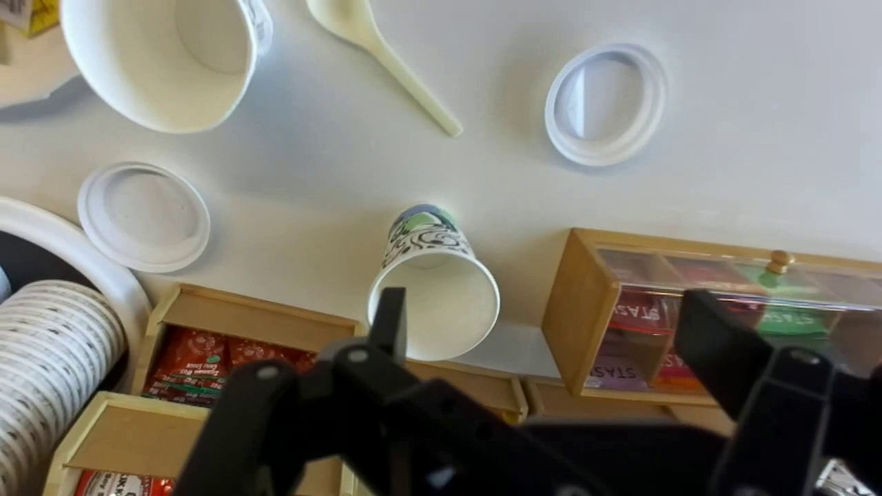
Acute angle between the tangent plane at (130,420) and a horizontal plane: 84°
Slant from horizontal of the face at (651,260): 87°
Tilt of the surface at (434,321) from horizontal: 87°
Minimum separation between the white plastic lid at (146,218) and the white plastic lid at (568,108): 27.3 cm
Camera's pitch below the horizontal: 61°
